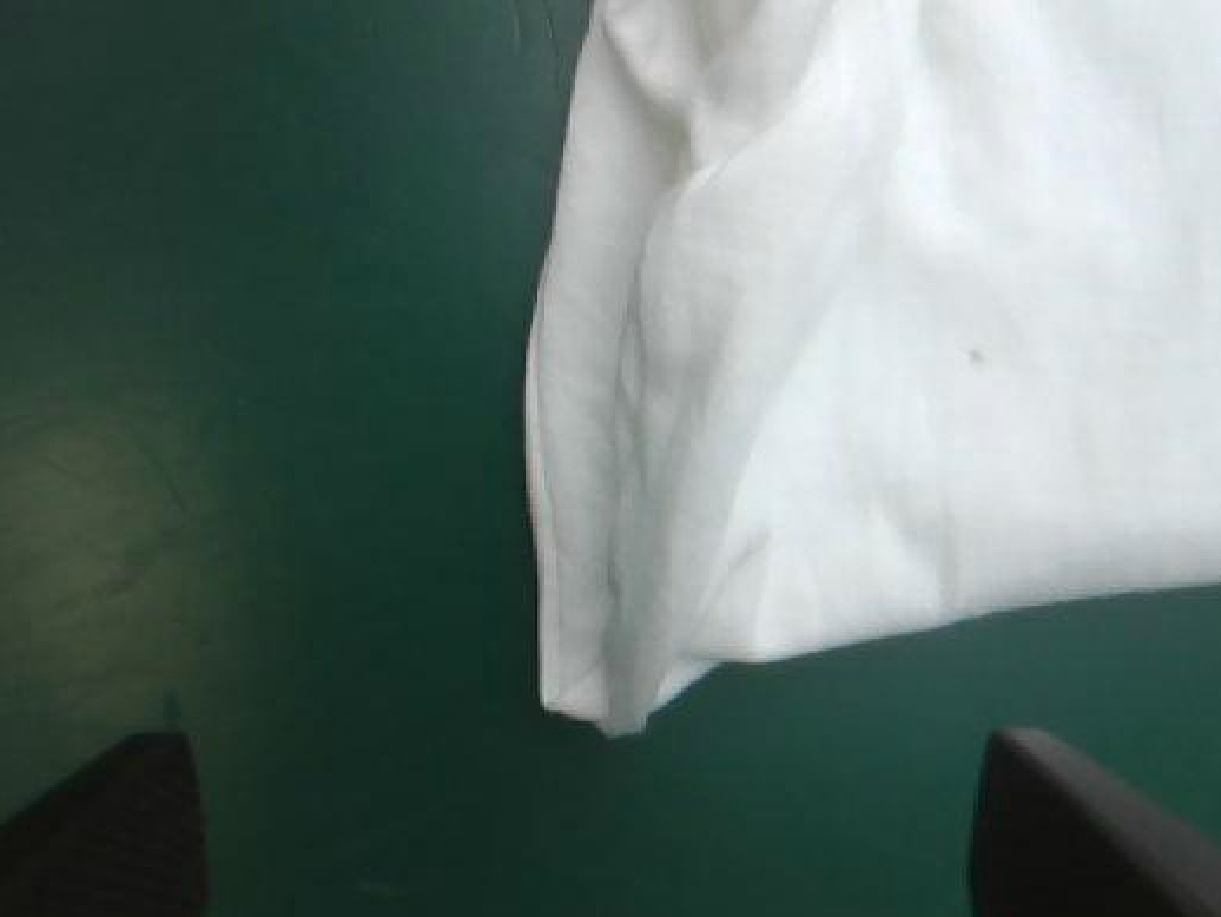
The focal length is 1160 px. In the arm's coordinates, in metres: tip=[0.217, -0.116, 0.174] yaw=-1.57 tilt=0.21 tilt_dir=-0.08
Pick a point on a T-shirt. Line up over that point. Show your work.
T-shirt: at (880, 354)
Where the gripper would land: (585, 616)
Offset right in the image ≈ 0.051 m
Offset up in the image ≈ 0.044 m
Image right, in the arm's axes = (cos(yaw), sin(yaw)) = (cos(-1.57), sin(-1.57)) = (0.001, -1.000)
Image up, in the arm's axes = (-sin(yaw), cos(yaw)) = (1.000, 0.001)
Move = offset right × image right + offset up × image up = 0.051 × (0.001, -1.000) + 0.044 × (1.000, 0.001) = (0.044, -0.051) m
Goal = tip + move = (0.217, -0.116) + (0.044, -0.051) = (0.261, -0.167) m
Length of the move = √(0.044² + (-0.051)²) = 0.067 m
Lined up before the move (within 0.02 m)? 0.067 ≥ 0.02, so no
